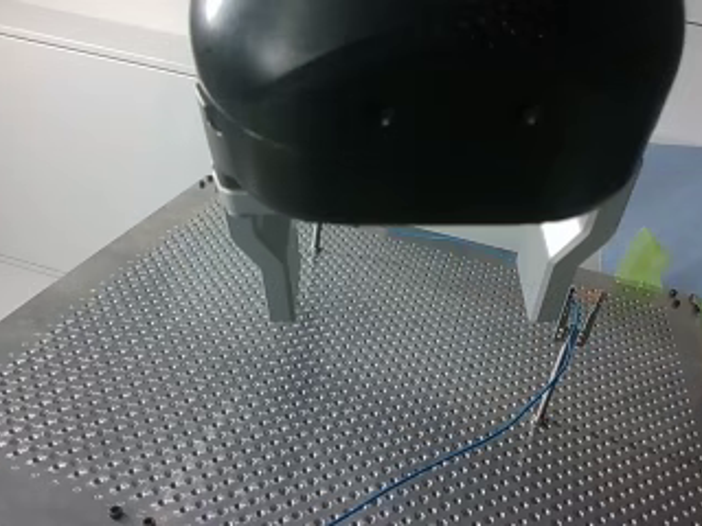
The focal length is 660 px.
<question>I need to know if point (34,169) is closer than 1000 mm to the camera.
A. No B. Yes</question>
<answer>A.</answer>
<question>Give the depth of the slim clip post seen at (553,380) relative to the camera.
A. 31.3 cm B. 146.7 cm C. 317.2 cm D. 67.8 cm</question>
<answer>D.</answer>
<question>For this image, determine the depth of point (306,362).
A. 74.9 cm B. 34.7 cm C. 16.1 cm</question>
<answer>A.</answer>
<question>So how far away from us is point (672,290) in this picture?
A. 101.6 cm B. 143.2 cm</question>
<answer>A.</answer>
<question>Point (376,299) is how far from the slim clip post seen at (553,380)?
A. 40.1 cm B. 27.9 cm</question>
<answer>B.</answer>
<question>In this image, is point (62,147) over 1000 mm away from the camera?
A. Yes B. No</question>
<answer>A.</answer>
